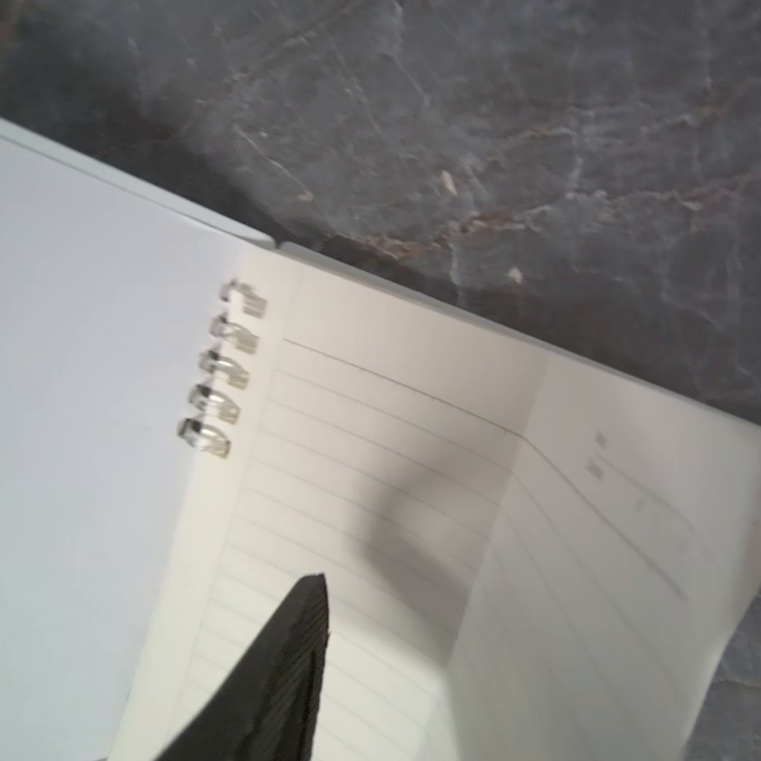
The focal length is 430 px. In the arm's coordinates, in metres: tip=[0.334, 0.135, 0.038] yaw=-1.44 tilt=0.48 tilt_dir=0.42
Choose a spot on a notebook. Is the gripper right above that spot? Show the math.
Notebook: pixel (488, 463)
Where the gripper would land: (437, 561)
Gap right in the picture ~ 0.015 m
Gap up in the picture ~ 0.026 m
Picture right, in the arm's axes = (cos(yaw), sin(yaw)) = (cos(-1.44), sin(-1.44)) = (0.130, -0.991)
Picture up, in the arm's axes = (-sin(yaw), cos(yaw)) = (0.991, 0.130)
Move = gap right * picture right + gap up * picture up = 0.015 * (0.130, -0.991) + 0.026 * (0.991, 0.130) = (0.028, -0.011) m
Goal = tip + move = (0.334, 0.135) + (0.028, -0.011) = (0.362, 0.124) m
Distance to move = sqrt(0.028**2 + (-0.011)**2) = 0.030 m
Lined up (within 0.02 m)? 0.030 >= 0.02, so no
